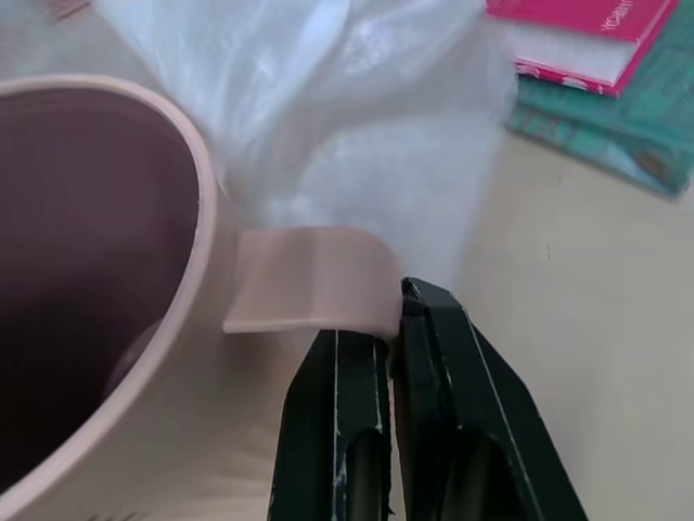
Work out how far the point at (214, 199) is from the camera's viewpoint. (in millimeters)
73 mm
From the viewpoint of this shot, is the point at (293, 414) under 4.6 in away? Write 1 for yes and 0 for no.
1
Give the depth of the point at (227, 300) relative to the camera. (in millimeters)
75 mm
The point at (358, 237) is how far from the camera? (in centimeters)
8.1 cm
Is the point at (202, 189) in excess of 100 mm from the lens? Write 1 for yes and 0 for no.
0
